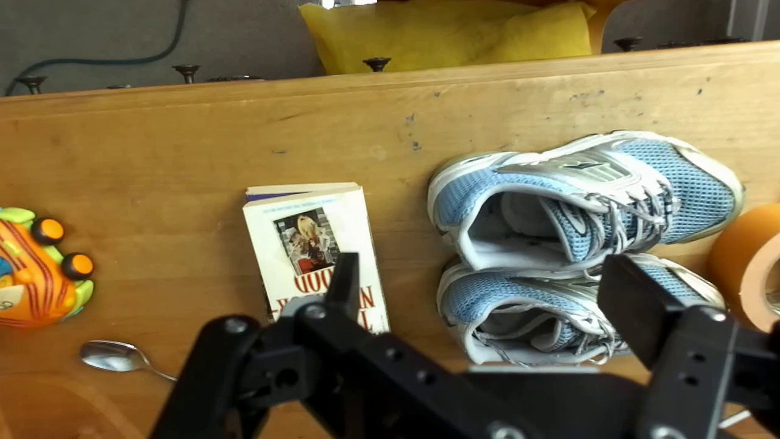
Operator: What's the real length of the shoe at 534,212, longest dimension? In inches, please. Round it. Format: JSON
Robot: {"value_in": 10}
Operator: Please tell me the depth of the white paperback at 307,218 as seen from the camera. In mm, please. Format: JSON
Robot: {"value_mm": 395}
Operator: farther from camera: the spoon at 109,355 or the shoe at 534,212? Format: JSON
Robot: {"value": "spoon"}
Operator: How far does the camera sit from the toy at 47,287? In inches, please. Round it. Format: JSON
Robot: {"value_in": 17}
